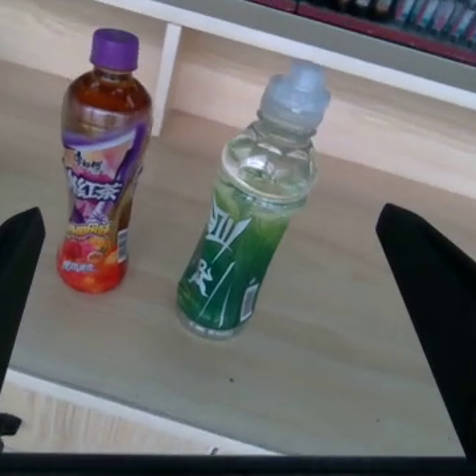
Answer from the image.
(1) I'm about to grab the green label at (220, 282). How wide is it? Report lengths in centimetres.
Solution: about 5.7 centimetres
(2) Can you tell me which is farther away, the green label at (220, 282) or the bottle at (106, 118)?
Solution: the green label
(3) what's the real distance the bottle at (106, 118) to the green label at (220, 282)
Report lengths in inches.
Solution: about 5.8 inches
